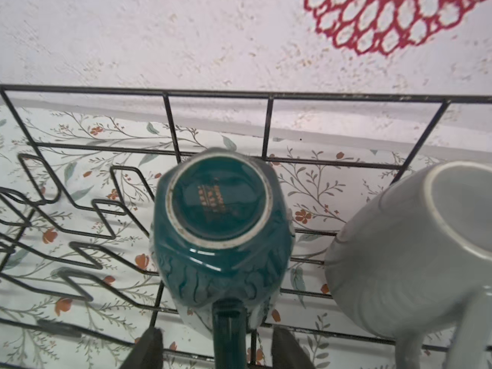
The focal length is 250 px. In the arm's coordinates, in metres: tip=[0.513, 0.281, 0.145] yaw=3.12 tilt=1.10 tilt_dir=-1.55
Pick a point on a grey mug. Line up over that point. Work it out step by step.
Grey mug: pixel (427, 259)
Spot straight below the gripper: (220, 348)
Gap right in the picture ≈ 0.097 m
Gap up in the picture ≈ 0.034 m
Picture right, in the arm's axes = (cos(yaw), sin(yaw)) = (cos(3.12), sin(3.12)) = (-1.000, 0.022)
Picture up, in the arm's axes = (-sin(yaw), cos(yaw)) = (-0.022, -1.000)
Move = gap right × picture right + gap up × picture up = 0.097 × (-1.000, 0.022) + 0.034 × (-0.022, -1.000) = (-0.098, -0.032) m
Target = tip + move = (0.513, 0.281) + (-0.098, -0.032) = (0.415, 0.249) m
Length of the move = √((-0.098)² + (-0.032)²) = 0.103 m
Lined up before moving (within 0.02 m)? 0.103 ≥ 0.02, so no
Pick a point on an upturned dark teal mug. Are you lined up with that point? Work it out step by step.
Upturned dark teal mug: pixel (218, 252)
Spot straight below the gripper: (220, 348)
Gap right in the picture ≈ 0.001 m
Gap up in the picture ≈ 0.028 m
Picture right, in the arm's axes = (cos(yaw), sin(yaw)) = (cos(3.12), sin(3.12)) = (-1.000, 0.022)
Picture up, in the arm's axes = (-sin(yaw), cos(yaw)) = (-0.022, -1.000)
Move = gap right × picture right + gap up × picture up = 0.001 × (-1.000, 0.022) + 0.028 × (-0.022, -1.000) = (-0.002, -0.028) m
Target = tip + move = (0.513, 0.281) + (-0.002, -0.028) = (0.511, 0.253) m
Length of the move = √((-0.002)² + (-0.028)²) = 0.028 m
Lined up (within 0.02 m)? 0.028 ≥ 0.02, so no
